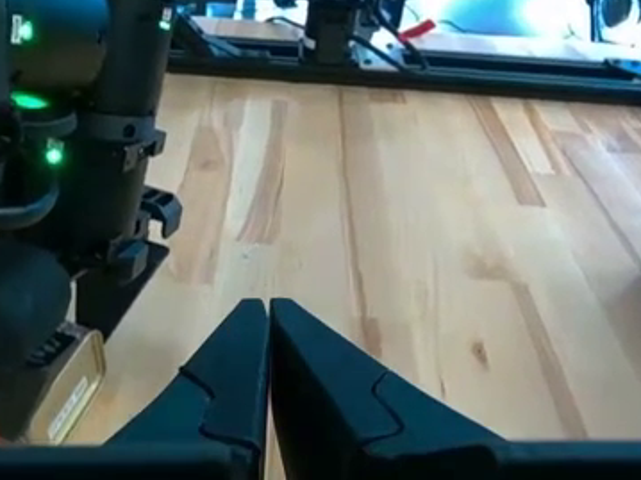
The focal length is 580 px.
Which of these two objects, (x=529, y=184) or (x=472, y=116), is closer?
(x=529, y=184)

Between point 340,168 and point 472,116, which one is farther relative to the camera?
point 472,116

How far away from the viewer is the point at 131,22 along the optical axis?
0.705ft

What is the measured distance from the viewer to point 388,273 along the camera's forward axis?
16.82 inches

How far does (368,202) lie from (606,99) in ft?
1.151

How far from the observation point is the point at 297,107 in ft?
1.996

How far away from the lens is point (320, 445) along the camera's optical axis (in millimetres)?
73

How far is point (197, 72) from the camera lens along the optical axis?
0.643 metres

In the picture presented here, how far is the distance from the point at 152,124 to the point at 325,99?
1.333ft

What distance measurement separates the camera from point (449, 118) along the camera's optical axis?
0.624 m

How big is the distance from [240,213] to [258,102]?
19.1 cm

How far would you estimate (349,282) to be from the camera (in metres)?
0.415

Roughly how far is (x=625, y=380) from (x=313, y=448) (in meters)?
0.361

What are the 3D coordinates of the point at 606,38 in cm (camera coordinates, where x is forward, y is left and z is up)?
(292.0, -130.7, 93.9)

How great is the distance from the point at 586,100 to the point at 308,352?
0.687 meters

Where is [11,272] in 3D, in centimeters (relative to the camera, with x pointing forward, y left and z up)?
(18.3, 10.4, -1.1)

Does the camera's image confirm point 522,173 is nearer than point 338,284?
No

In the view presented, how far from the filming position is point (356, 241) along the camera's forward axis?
0.451 m

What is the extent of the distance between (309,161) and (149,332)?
23.9 cm

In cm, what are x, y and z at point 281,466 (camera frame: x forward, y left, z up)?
(30.3, 2.1, -11.7)

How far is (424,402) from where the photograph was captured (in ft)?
0.229

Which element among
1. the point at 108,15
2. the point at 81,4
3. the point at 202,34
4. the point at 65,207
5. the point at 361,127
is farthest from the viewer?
the point at 202,34

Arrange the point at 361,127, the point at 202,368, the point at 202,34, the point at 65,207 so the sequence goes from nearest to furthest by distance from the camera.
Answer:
the point at 202,368, the point at 65,207, the point at 361,127, the point at 202,34
